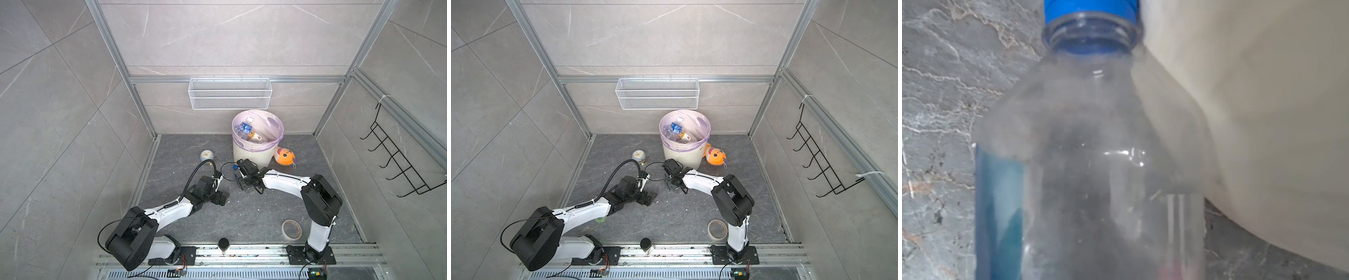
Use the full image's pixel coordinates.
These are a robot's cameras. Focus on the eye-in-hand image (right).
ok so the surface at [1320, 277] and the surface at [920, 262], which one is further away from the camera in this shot surface at [1320, 277]
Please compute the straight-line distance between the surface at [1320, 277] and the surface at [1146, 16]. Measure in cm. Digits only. 13.3
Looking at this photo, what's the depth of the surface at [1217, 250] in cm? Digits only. 13.6
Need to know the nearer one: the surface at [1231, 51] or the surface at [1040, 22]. surface at [1231, 51]
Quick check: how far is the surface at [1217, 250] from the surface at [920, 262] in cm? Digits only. 12.7
